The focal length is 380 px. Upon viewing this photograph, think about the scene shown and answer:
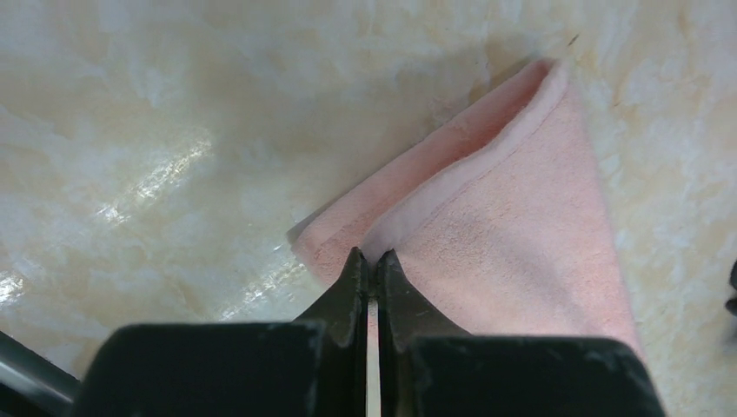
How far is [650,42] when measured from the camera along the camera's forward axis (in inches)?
8.87

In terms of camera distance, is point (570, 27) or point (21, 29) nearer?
point (21, 29)

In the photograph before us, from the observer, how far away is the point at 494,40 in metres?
0.193

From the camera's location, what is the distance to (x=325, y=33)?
16.7cm

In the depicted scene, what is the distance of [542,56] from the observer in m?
0.205

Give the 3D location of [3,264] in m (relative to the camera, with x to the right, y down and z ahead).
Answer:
(-0.157, 0.024, 0.157)

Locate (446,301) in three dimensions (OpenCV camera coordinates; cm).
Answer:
(4.2, 5.5, 22.3)

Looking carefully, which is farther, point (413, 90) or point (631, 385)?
point (413, 90)

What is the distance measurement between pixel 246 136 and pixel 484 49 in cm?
12.7

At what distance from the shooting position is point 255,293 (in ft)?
0.649

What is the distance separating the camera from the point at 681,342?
0.355 m

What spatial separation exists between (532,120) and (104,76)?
20.3 cm

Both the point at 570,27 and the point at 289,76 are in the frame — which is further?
the point at 570,27

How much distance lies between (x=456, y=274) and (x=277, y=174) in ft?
0.385

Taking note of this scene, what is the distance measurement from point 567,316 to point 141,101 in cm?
29.0

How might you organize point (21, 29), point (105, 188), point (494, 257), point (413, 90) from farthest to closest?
point (494, 257) > point (413, 90) > point (105, 188) > point (21, 29)

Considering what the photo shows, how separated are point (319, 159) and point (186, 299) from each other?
0.318 feet

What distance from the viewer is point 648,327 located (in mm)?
329

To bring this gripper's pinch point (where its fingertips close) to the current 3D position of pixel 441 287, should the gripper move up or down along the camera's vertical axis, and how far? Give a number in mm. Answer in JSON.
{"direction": "down", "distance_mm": 27}

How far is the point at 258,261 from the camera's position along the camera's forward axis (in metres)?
0.192

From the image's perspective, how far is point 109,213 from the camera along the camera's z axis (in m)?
0.163

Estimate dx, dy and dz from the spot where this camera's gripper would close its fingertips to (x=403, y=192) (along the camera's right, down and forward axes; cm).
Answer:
(1.6, -2.8, 5.4)

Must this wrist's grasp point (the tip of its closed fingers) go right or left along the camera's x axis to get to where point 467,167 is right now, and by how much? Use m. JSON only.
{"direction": "right", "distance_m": 0.049}

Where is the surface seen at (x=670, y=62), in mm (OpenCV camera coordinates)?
(188, -93, 235)

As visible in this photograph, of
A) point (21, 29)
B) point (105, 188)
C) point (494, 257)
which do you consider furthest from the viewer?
point (494, 257)

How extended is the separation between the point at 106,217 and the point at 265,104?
86 millimetres

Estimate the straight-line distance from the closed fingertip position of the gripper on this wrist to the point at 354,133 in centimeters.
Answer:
6.8
